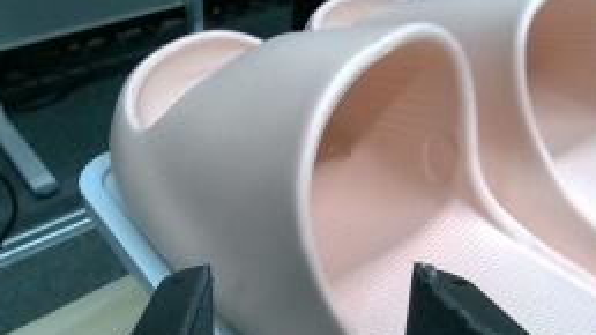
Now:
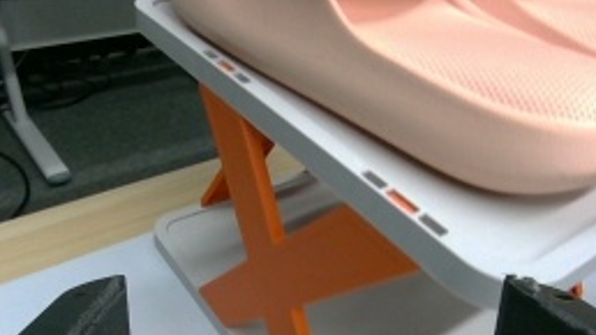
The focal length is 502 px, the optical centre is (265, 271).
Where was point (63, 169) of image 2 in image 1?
[50, 180]
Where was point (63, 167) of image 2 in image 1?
[50, 177]
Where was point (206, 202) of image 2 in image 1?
hidden
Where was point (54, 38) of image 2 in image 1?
[27, 36]
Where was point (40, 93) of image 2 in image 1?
[19, 92]
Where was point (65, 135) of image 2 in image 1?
[49, 138]
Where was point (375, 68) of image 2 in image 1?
out of view
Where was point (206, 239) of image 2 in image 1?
out of view
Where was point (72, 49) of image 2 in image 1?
[49, 40]
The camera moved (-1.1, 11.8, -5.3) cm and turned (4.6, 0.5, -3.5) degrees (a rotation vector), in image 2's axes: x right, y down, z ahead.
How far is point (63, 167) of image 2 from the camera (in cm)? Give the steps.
Same point in image 1: (50, 177)
Lens distortion: small
With the camera's turn undone = (50, 177) rotated by (-4.6, -0.5, 3.5) degrees = (52, 205)
Disparity in y = 205 - 167 = 38 px
Pixels from centre = 205 - 271 = -66 px
Depth = (focal length * move down - pixels from centre * move ahead) / disparity = (502 * 11.8 - (-66) * (-5.3)) / 38 = (5923.6 - 349.8) / 38 = 5573.8 / 38 = 146.7 cm
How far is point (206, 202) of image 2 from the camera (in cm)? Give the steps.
Same point in image 1: hidden, so can't triangulate
Depth by eye ~ 40.1 cm
